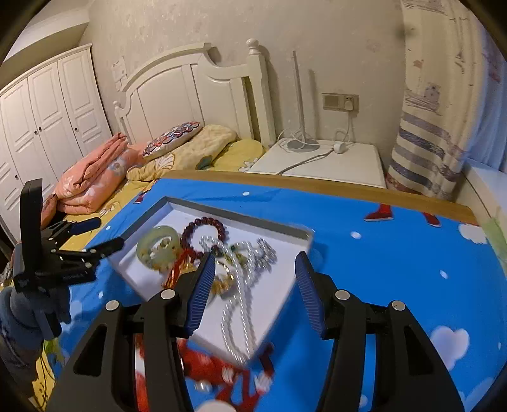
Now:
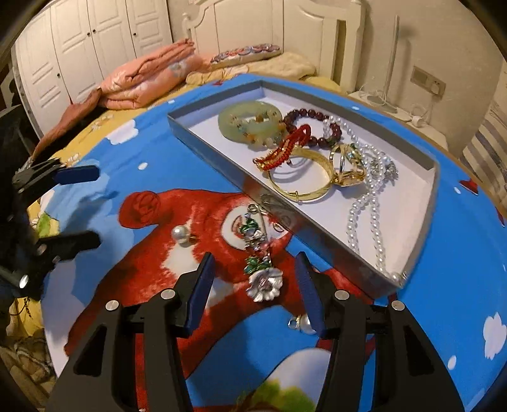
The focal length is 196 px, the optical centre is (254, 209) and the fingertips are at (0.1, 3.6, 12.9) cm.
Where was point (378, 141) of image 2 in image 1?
[258, 229]
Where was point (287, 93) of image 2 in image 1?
[186, 205]
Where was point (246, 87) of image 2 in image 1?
[157, 206]
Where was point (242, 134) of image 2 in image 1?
[151, 265]
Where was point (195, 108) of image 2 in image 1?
[122, 241]
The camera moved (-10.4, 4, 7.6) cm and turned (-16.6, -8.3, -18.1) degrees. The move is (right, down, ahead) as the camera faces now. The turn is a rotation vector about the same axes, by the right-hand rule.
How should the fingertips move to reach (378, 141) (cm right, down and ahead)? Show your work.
In image 1: (258, 229)
Lens distortion: too large to triangulate
Depth ≈ 19.3 cm
Right of the camera ≈ 15.0 cm
Down from the camera ≈ -8.3 cm
Offset = (right, down, depth) - fingertips = (15.0, -8.3, 19.3) - (0.1, 3.6, 12.9) = (14.9, -11.9, 6.4) cm
Would the fingertips close on that exact spot? no
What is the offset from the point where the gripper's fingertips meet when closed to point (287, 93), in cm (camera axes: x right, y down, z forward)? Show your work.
In image 1: (186, 205)
Lens distortion: too large to triangulate
Depth ≈ 25.8 cm
Right of the camera ≈ 5.0 cm
Down from the camera ≈ -17.7 cm
Offset = (right, down, depth) - fingertips = (5.0, -17.7, 25.8) - (0.1, 3.6, 12.9) = (4.9, -21.3, 12.9) cm
Would the fingertips close on that exact spot? no
